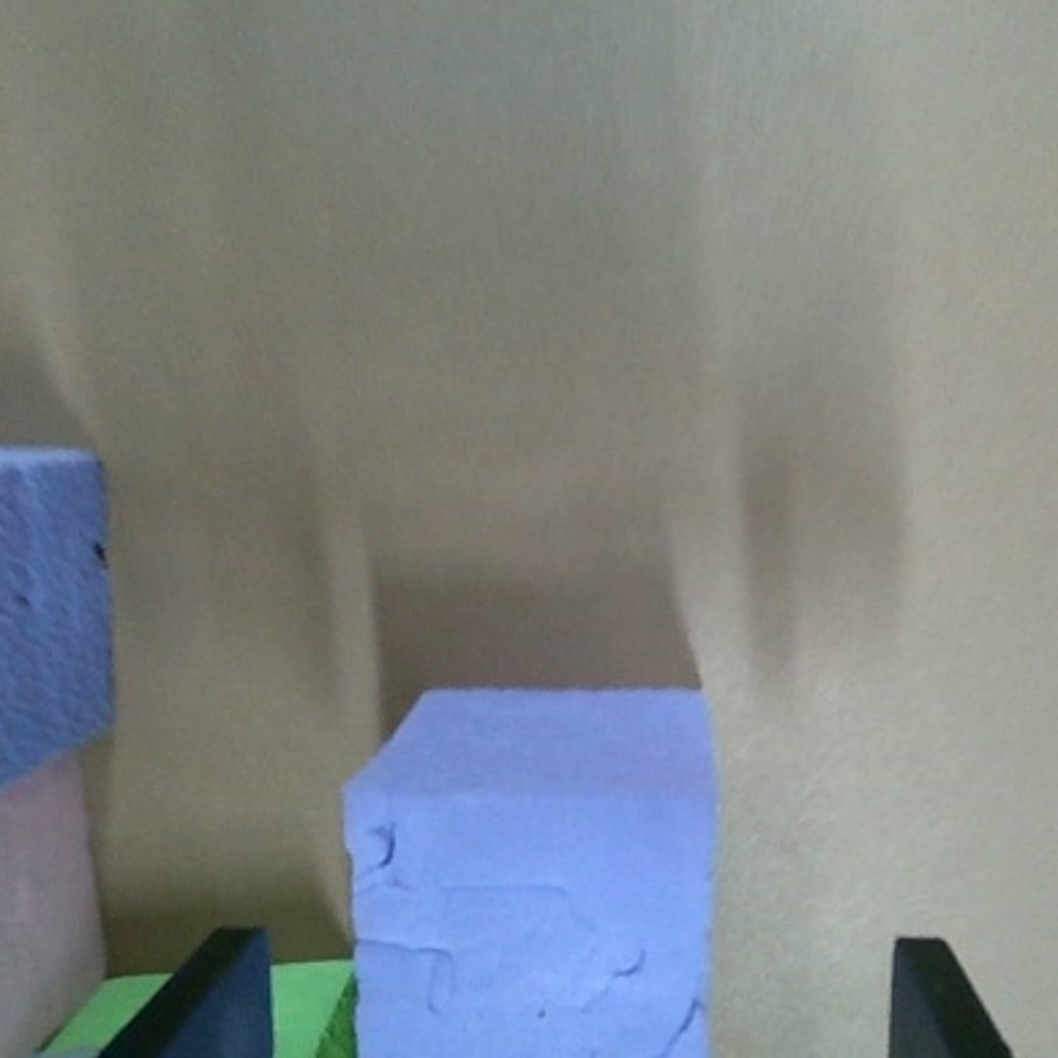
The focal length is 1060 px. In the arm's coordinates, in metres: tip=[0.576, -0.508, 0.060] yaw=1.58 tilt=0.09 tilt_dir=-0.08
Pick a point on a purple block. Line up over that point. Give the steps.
Purple block: at (527, 827)
Where the gripper would land: (583, 991)
Gap right in the picture ≈ -0.007 m
Gap up in the picture ≈ 0.028 m
Picture right, in the arm's axes = (cos(yaw), sin(yaw)) = (cos(1.58), sin(1.58)) = (-0.009, 1.000)
Picture up, in the arm's axes = (-sin(yaw), cos(yaw)) = (-1.000, -0.009)
Move = gap right × picture right + gap up × picture up = -0.007 × (-0.009, 1.000) + 0.028 × (-1.000, -0.009) = (-0.028, -0.007) m
Target = tip + move = (0.576, -0.508) + (-0.028, -0.007) = (0.548, -0.515) m
Distance to move = √((-0.028)² + (-0.007)²) = 0.029 m
Lined up before the move (within 0.02 m)? 0.029 ≥ 0.02, so no
